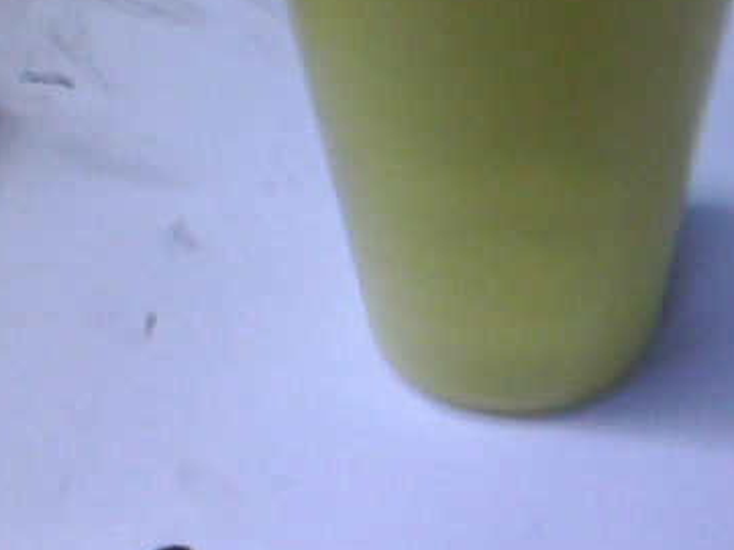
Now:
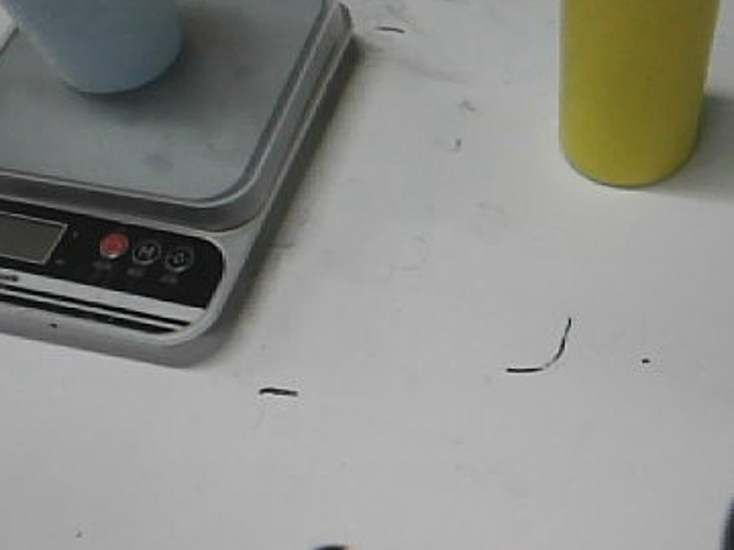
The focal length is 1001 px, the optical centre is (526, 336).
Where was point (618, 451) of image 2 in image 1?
out of view
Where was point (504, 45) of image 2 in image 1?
[276, 106]
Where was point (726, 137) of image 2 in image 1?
[725, 294]
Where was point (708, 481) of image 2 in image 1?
out of view
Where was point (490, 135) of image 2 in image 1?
[225, 303]
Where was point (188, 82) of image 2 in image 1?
out of view
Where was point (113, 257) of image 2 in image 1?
out of view
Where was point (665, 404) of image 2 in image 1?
out of view
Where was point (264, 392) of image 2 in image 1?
out of view
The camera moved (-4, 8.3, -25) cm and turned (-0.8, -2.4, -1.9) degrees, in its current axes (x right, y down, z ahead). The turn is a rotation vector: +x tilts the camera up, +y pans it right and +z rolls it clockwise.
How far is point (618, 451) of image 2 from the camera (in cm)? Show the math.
Match in image 1: out of view, so can't triangulate
Depth by eye ≈ 38.6 cm
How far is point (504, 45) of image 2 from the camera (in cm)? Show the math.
Match in image 1: (276, 106)
Lens distortion: small
Corrected for the turn = (276, 106) rotated by (0.8, 2.4, 1.9) degrees = (327, 86)
Shift in x = 327 - 504 = -177 px
Pixels from centre = 327 - 526 = -199 px
Depth = (focal length × move right - pixels from centre × move ahead) / shift = (1001 × (-4) - (-199) × (-25)) / (-177) = (-4004 - 4975) / (-177) = -8979 / (-177) = 50.7 cm
